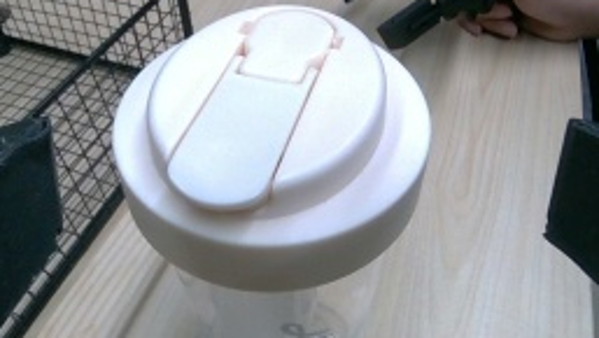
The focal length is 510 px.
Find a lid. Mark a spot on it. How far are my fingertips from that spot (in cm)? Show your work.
Where the fingertips would meet: pixel (302, 134), depth ≈ 11.4 cm
Lid: pixel (273, 117), depth ≈ 12.0 cm
Forward = object depth - fingertip depth = 12.0 - 11.4 = 0.6 cm
Right of the fingertips ≈ -0.6 cm
Down from the fingertips ≈ -0.3 cm
Straight-line distance = √(forward² + right² + down²) = √(0.6² + (-0.6)² + (-0.3)²) = 0.9 cm
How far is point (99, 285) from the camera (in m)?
0.283
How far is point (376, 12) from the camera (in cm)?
45.8
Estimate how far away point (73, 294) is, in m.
0.280
